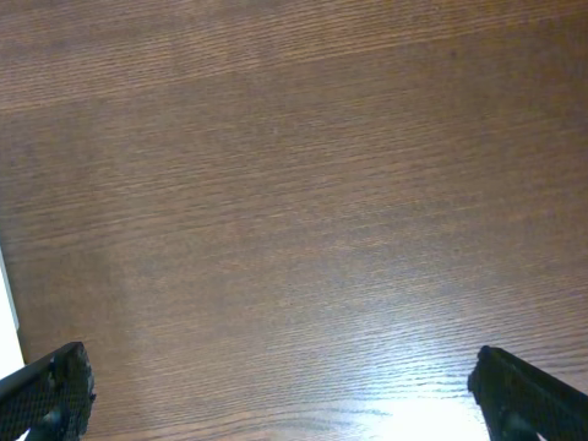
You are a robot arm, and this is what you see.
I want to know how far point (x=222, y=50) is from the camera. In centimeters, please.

28.4 cm.

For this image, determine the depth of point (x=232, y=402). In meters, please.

0.296 m.

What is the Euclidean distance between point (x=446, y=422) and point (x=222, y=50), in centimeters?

32.7 cm.

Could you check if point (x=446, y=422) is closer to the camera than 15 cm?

No.

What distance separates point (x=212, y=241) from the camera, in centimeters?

29.0 cm.

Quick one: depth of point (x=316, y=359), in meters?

0.299 m.

